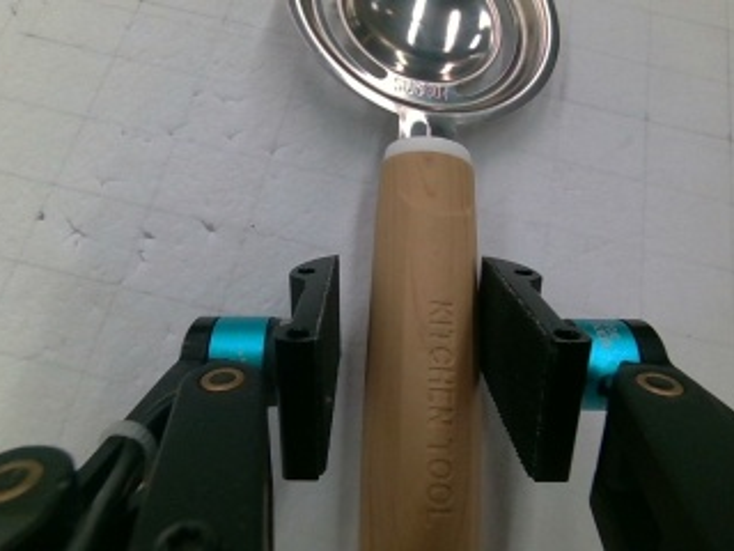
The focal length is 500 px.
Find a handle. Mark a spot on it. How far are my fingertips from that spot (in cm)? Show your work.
Where the fingertips would meet: pixel (405, 308), depth ≈ 11.4 cm
Handle: pixel (420, 414), depth ≈ 7.8 cm
Forward = object depth - fingertip depth = 7.8 - 11.4 = -3.6 cm
Right of the fingertips ≈ 0.0 cm
Down from the fingertips ≈ 1.4 cm
Total distance = √(forward² + right² + down²) = √((-3.6)² + 0.0² + 1.4²) = 3.9 cm
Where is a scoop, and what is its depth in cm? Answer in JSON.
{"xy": [448, 60], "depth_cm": 12.0}
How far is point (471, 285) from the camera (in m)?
0.090
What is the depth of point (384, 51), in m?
0.120
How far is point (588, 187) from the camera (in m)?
0.129
